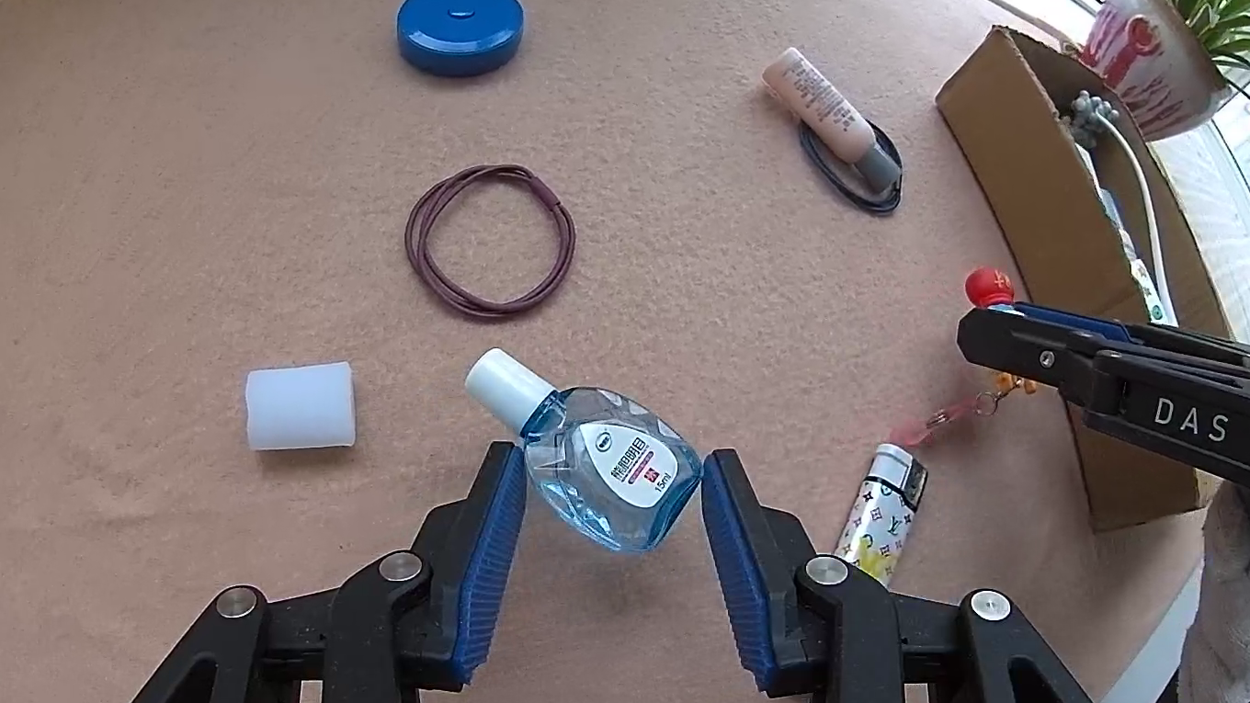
Q: Is the patterned lighter seen at <883, 511> nearer the camera than the bottle seen at <607, 465>, or is it the reverse?
[1] the patterned lighter [2] the bottle
A: [2] the bottle
Q: Tell me how wide the bottle seen at <607, 465> is.
[1] 1.0 inches [2] 2.2 inches [3] 4.7 inches [4] 9.9 inches
A: [1] 1.0 inches
Q: What's the 3D distance the patterned lighter seen at <883, 511> to the white foam block seen at <296, 407>?
[1] 12.4 inches [2] 3.6 inches [3] 6.7 inches
A: [3] 6.7 inches
